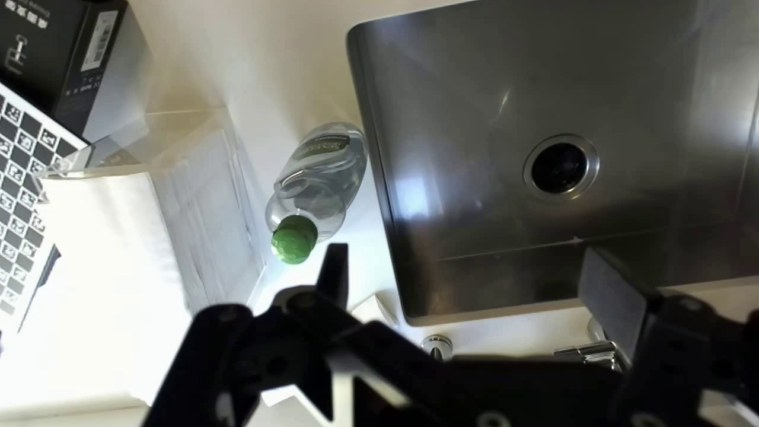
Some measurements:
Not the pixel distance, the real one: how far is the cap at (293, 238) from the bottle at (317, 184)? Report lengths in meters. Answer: 0.061 m
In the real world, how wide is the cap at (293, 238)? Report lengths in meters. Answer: 0.029 m
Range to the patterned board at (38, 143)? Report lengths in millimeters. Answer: 421 mm
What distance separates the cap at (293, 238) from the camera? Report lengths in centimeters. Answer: 30.5 cm
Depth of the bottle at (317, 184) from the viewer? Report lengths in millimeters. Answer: 349 mm
